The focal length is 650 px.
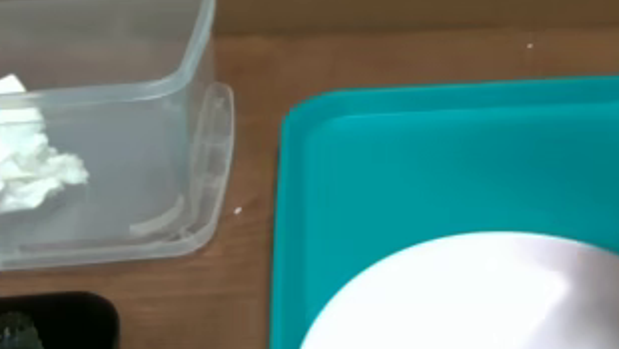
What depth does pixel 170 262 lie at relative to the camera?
36.1cm

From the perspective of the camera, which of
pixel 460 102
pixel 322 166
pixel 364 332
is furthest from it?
pixel 460 102

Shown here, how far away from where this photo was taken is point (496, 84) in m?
0.461

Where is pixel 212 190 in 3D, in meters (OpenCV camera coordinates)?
(-0.058, 0.009, 0.399)

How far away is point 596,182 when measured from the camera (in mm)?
388

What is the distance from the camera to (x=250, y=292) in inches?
13.33

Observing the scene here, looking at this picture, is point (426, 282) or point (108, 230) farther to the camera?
point (108, 230)

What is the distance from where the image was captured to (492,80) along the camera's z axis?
1.665ft

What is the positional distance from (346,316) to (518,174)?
0.171 m

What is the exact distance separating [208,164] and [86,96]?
11.4cm

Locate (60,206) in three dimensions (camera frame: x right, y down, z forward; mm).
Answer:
(-132, 16, 358)

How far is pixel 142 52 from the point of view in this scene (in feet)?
1.510

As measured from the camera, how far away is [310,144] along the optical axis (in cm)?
44.1

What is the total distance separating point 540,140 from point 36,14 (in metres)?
0.352

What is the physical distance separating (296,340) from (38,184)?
0.160m

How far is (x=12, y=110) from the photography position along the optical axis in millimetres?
312

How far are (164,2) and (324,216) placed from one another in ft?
0.607

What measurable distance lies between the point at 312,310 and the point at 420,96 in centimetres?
20.0

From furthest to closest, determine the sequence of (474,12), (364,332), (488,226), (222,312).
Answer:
(474,12)
(488,226)
(222,312)
(364,332)

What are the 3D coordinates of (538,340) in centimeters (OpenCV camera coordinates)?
(10.3, 7.4, 29.1)

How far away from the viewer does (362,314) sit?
293mm

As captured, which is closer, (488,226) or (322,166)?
(488,226)

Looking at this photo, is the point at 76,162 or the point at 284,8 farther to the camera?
the point at 284,8
